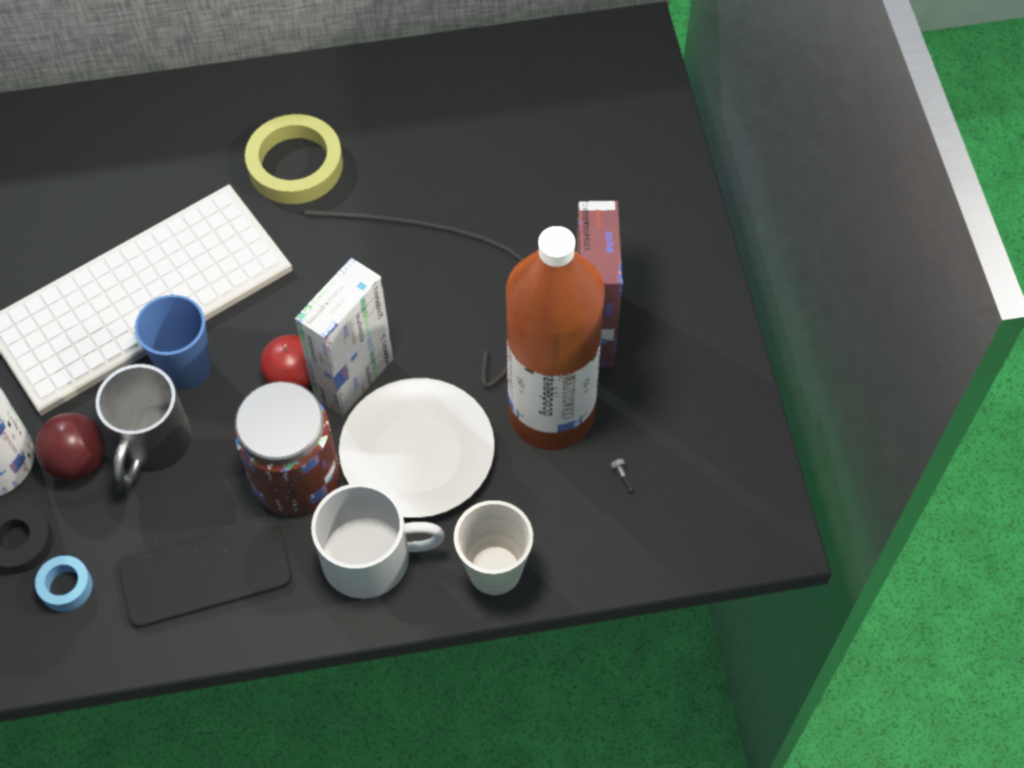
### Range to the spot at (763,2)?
157 centimeters.

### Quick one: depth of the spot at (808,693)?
184 centimeters.

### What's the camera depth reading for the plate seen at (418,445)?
158 centimeters.

